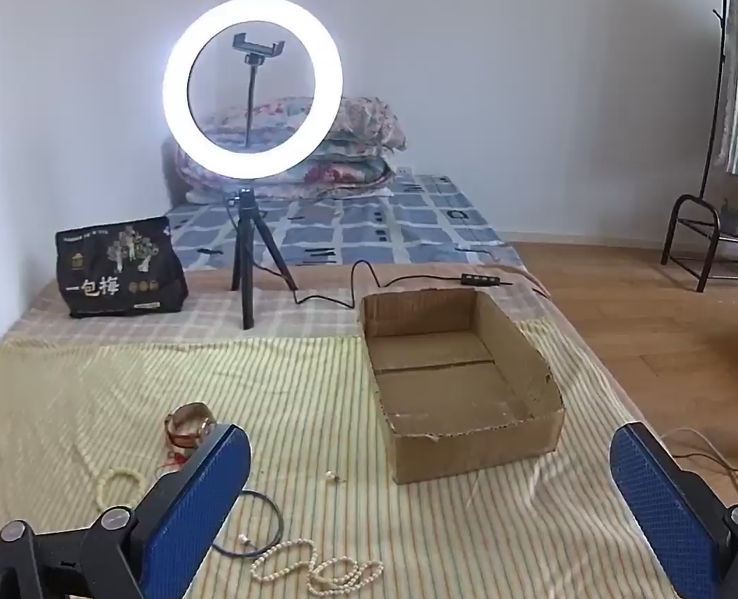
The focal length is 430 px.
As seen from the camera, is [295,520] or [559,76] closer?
[295,520]

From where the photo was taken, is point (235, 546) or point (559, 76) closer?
point (235, 546)

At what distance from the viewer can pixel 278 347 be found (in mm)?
554

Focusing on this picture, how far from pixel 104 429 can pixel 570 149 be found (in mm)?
1975

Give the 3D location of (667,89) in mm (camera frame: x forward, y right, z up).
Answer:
(1527, 1401, 1044)

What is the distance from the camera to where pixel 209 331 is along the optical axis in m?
0.603

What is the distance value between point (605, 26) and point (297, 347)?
6.303ft

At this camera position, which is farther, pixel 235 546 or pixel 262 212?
pixel 262 212

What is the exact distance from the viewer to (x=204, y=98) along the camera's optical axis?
1.520 m

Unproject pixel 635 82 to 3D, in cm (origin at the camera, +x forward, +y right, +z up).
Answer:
(153.6, 120.6, 103.7)

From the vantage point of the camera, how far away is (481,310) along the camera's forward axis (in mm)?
560

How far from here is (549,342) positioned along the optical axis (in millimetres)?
551

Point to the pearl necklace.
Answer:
(321,571)

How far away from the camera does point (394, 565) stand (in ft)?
0.941

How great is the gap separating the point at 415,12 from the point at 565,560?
184.0 cm

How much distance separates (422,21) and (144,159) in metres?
1.196

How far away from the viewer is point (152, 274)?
0.633m

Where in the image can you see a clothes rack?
[715, 228]

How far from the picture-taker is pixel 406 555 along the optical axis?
0.294 meters

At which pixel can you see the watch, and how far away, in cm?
[192, 424], 42.5 cm
